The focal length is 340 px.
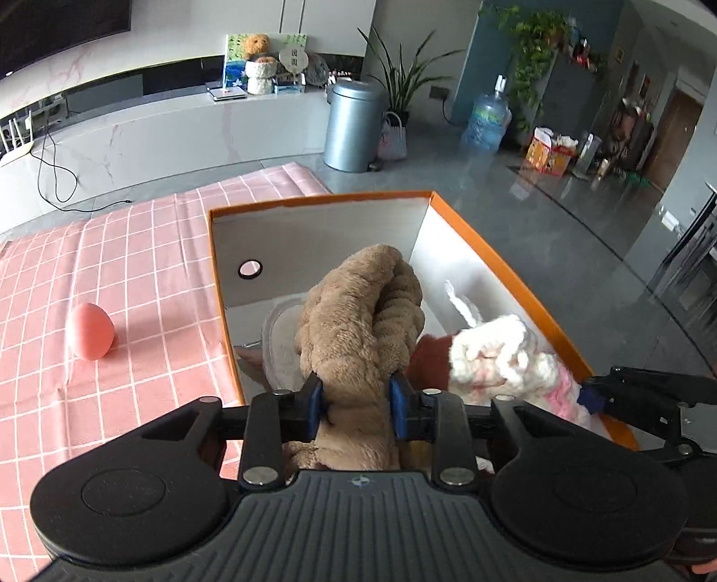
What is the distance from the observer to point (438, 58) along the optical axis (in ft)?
5.23

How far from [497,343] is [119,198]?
1441 mm

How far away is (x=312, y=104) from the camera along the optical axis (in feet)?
4.19

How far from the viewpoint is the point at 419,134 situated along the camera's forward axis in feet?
6.29

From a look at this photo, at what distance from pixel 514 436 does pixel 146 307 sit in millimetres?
317

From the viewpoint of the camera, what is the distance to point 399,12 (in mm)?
1275

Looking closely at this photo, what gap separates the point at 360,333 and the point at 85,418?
0.24 metres

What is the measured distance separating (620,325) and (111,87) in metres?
2.36

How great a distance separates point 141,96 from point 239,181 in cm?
123.3

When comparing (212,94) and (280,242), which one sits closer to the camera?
(280,242)

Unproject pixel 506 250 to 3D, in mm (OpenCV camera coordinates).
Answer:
(563, -179, 1194)

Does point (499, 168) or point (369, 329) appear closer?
point (369, 329)

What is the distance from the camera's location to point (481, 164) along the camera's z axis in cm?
178.9

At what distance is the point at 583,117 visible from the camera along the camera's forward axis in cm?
202.1

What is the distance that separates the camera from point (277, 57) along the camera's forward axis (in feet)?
3.87

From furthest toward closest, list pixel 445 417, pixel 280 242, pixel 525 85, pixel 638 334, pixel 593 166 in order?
pixel 593 166 → pixel 525 85 → pixel 638 334 → pixel 280 242 → pixel 445 417

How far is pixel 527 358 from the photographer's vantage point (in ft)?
0.50

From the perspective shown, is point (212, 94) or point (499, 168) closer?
point (212, 94)

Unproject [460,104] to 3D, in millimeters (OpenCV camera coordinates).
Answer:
(666, -1285, 1885)

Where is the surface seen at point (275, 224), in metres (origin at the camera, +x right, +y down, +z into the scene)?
(-0.063, -0.055, 0.243)

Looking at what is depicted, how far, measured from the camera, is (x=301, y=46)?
1.21 meters

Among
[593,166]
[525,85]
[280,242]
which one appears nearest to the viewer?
[280,242]

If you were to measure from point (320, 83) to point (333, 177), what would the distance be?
19.92 inches
